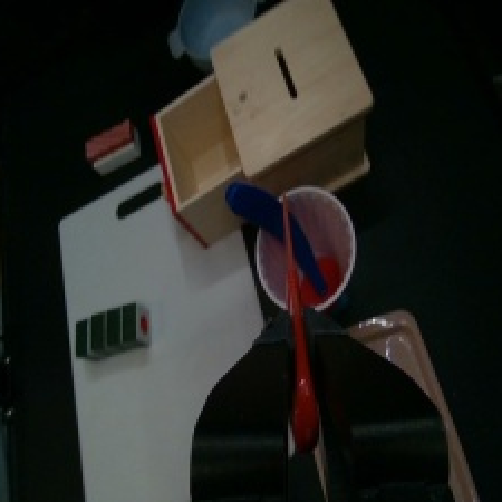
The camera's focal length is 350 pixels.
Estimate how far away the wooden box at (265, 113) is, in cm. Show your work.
Real size ≈ 24.1 cm
Endpoints: (161, 159), (360, 73)
Apparent size = √((360 − 161)² + (159 − 73)²) = 217 px
Depth = focal length × real size ÷ apparent size = 350 × 24.1 ÷ 217 = 38.9 cm
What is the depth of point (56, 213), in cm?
54.2
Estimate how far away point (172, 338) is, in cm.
46.6
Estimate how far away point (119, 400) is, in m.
0.464
